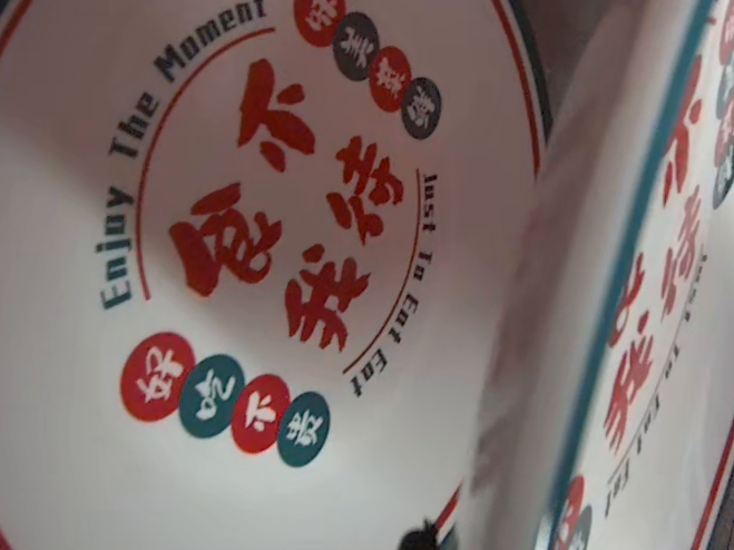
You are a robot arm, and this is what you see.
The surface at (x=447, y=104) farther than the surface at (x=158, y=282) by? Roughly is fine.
6 centimeters more distance.
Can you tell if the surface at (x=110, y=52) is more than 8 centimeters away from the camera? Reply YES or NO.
YES.
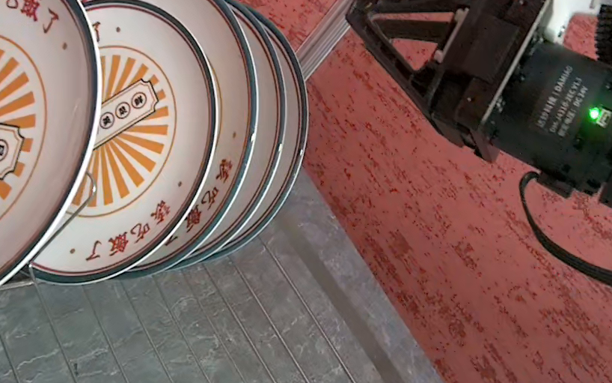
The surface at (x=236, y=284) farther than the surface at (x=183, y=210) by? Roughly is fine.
19 centimeters more distance.
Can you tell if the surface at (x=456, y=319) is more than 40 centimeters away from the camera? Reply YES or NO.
YES.
